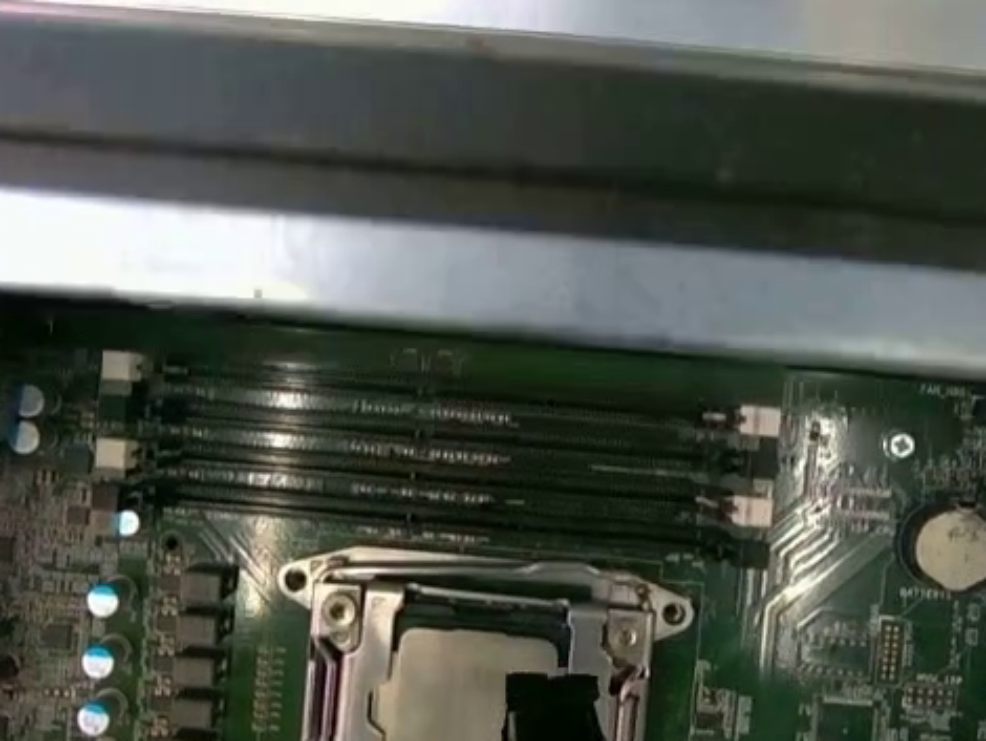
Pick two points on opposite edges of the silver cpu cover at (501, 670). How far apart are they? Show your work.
Actual span ~ 8.2 cm
Endpoints: (310, 668), (649, 673)
Span in the image = sqrt((649 - 310)**2 + (673 - 668)**2) = 339 px
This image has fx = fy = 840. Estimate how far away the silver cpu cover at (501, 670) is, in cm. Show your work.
Depth = focal length * actual span / span in the image = 840 * 8.2 / 339 = 20.3 cm
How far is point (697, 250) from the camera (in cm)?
5.7
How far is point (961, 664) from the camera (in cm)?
20.6
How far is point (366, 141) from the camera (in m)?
0.056
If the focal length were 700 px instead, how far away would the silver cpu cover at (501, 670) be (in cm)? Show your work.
Depth = focal length * actual span / span in the image = 700 * 8.2 / 339 = 16.9 cm
